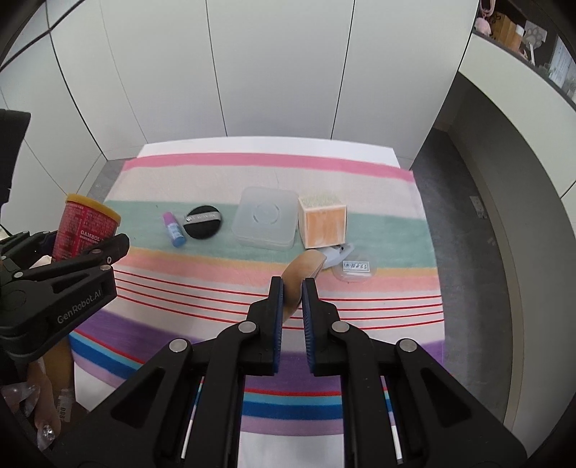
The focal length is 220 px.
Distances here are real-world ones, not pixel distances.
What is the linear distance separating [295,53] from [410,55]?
410mm

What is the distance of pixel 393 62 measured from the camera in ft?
1.81

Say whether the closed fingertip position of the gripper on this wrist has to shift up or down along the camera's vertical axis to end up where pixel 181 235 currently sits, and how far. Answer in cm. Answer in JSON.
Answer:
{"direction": "up", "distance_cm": 2.5}

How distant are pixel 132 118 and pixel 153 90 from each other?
0.23 meters

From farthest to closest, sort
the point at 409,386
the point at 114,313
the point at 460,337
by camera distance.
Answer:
the point at 460,337, the point at 114,313, the point at 409,386

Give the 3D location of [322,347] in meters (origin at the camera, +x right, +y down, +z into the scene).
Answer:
(0.012, 0.041, 0.067)

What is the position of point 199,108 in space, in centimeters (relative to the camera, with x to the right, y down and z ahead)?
(-37.9, -50.5, 79.5)

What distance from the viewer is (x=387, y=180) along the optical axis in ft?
1.18

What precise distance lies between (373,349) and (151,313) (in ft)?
0.93

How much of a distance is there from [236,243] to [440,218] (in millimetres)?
981

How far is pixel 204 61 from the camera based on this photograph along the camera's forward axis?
0.60 metres

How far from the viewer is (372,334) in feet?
0.77

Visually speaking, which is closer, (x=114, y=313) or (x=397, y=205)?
(x=114, y=313)

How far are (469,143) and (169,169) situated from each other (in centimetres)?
165.6

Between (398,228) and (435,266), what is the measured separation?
3.32 inches

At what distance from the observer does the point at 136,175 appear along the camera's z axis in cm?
35.7

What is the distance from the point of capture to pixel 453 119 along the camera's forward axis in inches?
45.90

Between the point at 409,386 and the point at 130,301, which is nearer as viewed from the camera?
the point at 409,386

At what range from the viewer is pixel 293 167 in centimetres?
36.5

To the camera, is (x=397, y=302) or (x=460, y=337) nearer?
(x=397, y=302)

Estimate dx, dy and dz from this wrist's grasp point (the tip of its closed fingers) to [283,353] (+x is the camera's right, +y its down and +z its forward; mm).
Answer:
(-6, 107, 95)

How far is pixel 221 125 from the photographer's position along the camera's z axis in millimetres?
878

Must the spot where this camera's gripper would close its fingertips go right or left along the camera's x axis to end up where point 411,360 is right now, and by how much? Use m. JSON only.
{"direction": "right", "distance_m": 0.037}

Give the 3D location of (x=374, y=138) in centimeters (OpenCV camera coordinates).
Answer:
(38.3, -39.4, 87.4)

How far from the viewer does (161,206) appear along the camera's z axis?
1.051ft

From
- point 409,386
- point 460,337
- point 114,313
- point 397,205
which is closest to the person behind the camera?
point 409,386

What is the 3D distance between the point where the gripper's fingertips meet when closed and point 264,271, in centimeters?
14.9
